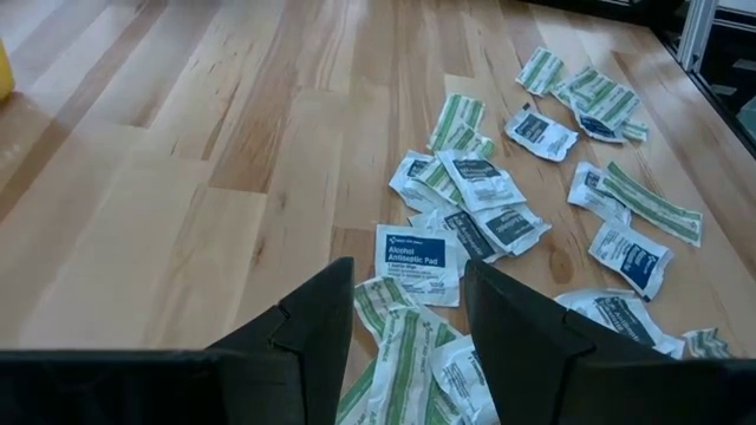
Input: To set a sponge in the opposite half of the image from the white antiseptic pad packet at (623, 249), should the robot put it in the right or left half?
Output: left
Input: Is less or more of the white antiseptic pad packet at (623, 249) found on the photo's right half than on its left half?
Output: more
